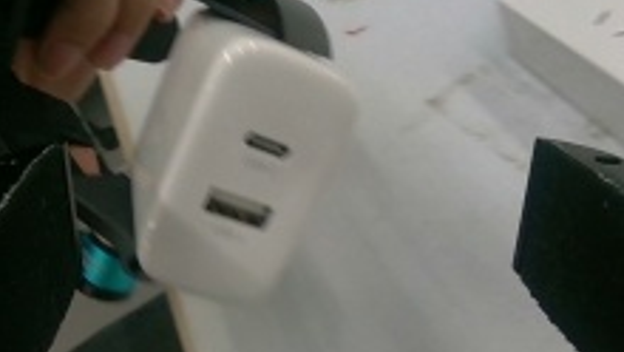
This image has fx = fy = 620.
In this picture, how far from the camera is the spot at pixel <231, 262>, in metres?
Looks like 0.112m.

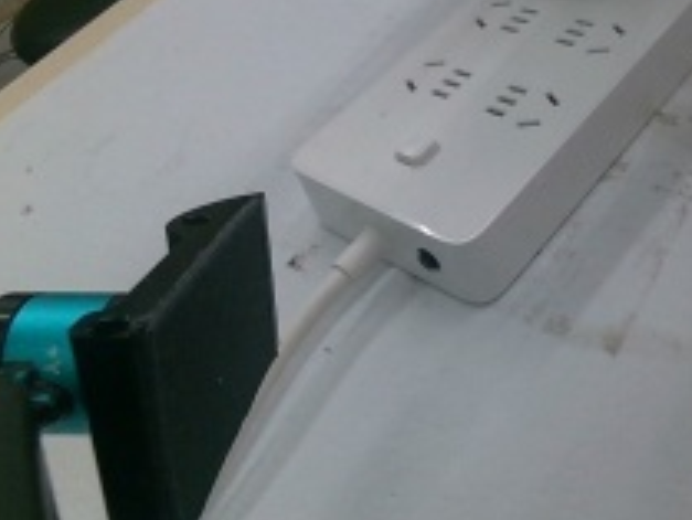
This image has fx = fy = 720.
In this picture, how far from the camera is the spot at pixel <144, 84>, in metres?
Looks like 0.399m.

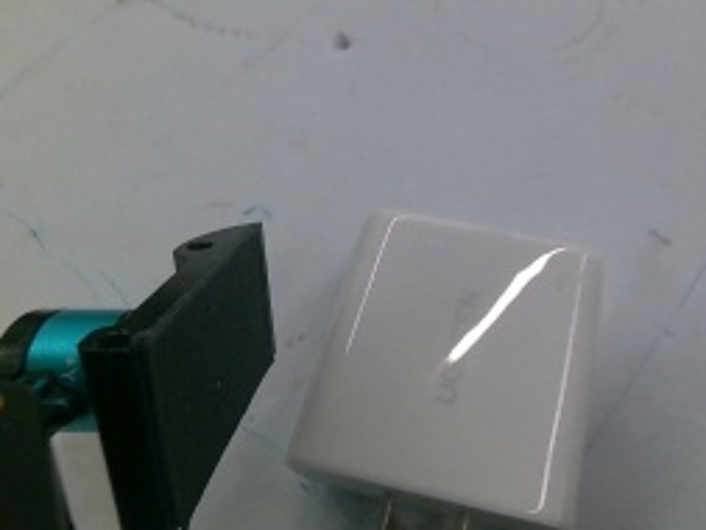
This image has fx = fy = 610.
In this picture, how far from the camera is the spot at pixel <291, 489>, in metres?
Looks like 0.122m.

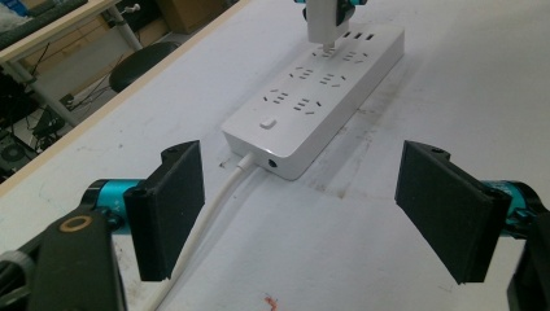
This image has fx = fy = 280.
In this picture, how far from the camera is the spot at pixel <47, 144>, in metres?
Looks like 1.663m.

